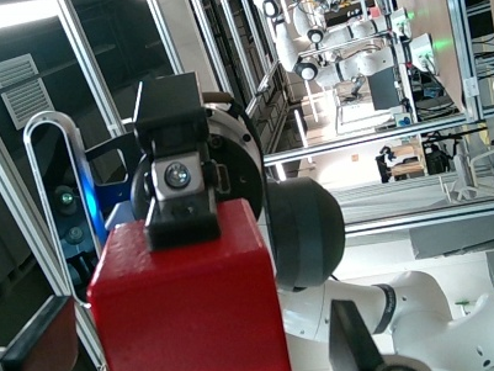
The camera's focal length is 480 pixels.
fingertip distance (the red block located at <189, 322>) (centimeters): 3
